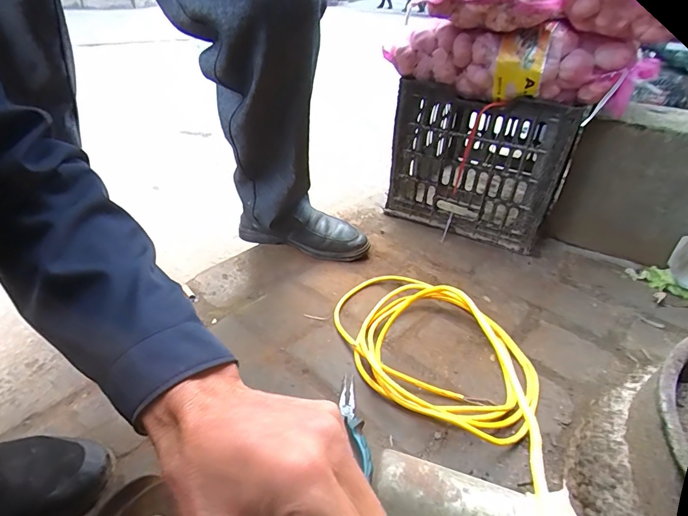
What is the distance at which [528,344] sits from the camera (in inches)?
24.51

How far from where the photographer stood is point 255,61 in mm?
475

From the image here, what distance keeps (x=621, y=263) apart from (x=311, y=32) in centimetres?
73.0

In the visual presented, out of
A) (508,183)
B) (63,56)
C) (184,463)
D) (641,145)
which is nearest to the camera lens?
(184,463)

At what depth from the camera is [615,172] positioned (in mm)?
738

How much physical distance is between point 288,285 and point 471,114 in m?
0.800

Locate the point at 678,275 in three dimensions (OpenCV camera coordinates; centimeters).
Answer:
(62.0, 3.3, 74.3)

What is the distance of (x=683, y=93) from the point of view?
1.409m

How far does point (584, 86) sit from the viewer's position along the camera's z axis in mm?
621

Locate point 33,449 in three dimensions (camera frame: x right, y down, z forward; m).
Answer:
(-0.317, 0.196, 0.410)

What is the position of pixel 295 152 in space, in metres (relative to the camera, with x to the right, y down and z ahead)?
(-0.072, -0.156, 0.595)

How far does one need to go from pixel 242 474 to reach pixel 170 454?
4.5 centimetres

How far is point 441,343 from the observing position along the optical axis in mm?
618

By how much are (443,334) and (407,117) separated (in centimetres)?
47.2

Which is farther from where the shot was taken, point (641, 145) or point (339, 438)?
point (641, 145)

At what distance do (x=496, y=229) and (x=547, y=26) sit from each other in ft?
1.220

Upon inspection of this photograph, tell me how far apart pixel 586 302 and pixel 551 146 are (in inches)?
11.18

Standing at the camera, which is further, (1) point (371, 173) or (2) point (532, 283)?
(1) point (371, 173)

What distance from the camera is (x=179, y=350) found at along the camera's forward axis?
0.734 ft

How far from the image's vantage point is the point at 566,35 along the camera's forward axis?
599 mm

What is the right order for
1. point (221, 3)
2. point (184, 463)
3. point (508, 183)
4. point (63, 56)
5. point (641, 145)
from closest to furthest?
1. point (184, 463)
2. point (221, 3)
3. point (63, 56)
4. point (641, 145)
5. point (508, 183)

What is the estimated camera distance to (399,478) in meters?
0.261

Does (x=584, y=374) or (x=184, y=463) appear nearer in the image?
(x=184, y=463)
